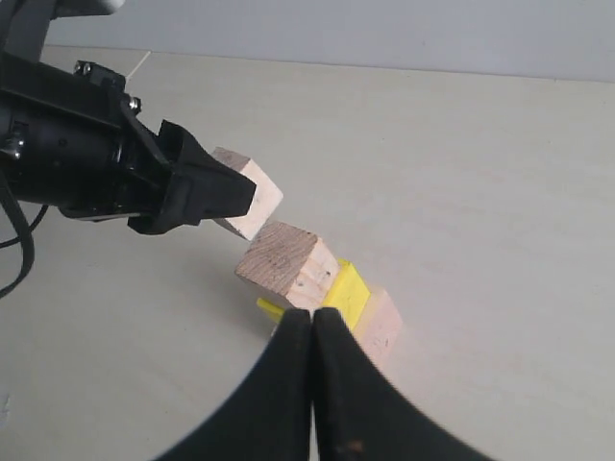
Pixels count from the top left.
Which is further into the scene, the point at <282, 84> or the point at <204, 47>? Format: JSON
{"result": "point at <204, 47>"}

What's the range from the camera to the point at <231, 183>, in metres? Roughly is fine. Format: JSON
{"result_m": 0.29}

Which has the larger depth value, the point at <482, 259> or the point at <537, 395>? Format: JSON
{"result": "point at <482, 259>"}

